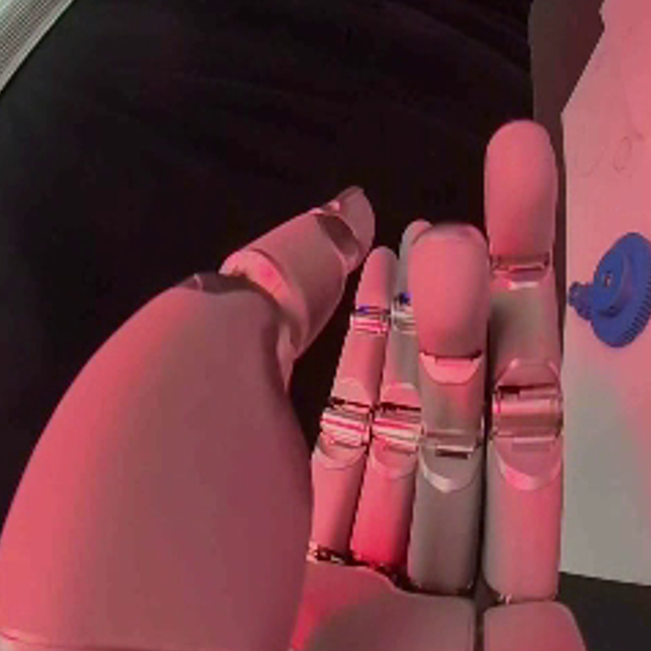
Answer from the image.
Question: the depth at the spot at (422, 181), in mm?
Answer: About 752 mm

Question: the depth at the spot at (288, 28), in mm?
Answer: About 936 mm

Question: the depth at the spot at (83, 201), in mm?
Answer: About 756 mm

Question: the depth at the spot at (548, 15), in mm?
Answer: About 436 mm

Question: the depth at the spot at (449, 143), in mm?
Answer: About 787 mm

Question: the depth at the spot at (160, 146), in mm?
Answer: About 800 mm

